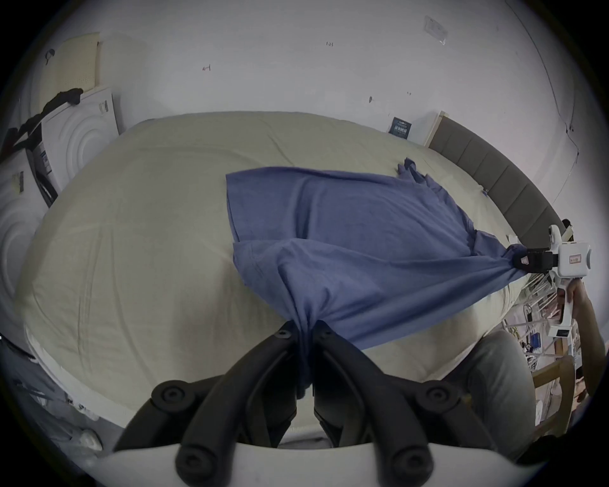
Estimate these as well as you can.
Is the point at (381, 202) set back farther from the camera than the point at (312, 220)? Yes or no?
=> Yes.
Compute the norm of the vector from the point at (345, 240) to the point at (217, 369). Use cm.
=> ~21.1 centimeters
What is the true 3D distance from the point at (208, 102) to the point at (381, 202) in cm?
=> approx 108.2 centimeters
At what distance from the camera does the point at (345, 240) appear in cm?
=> 23.2 centimeters, roughly.
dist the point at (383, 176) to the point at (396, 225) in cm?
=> I get 14.8 centimeters.
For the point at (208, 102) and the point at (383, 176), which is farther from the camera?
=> It's the point at (208, 102).
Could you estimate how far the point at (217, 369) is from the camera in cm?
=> Roughly 13.4 centimeters.
